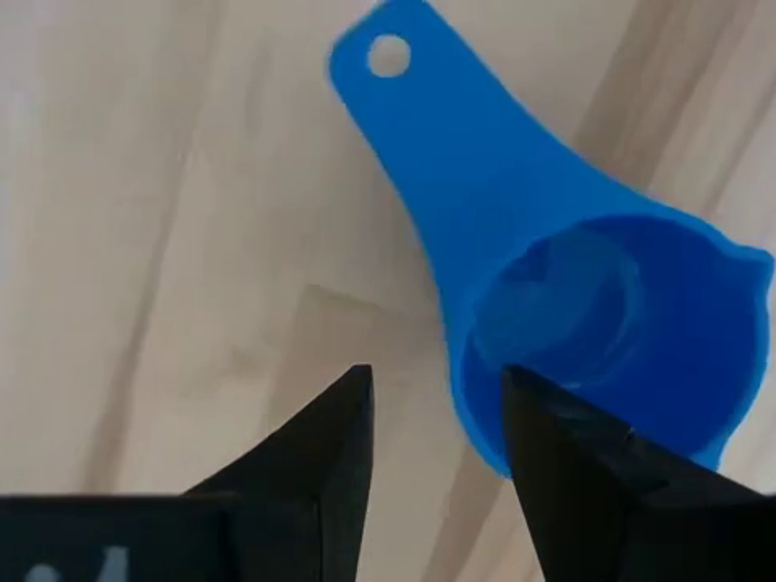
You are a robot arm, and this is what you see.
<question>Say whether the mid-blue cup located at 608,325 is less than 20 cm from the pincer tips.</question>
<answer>yes</answer>
